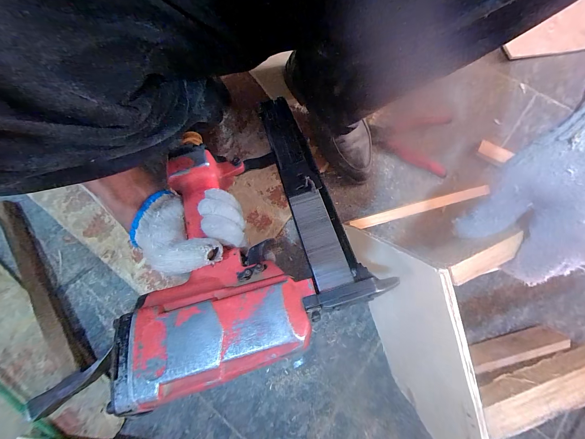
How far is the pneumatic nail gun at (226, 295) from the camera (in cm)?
26.9
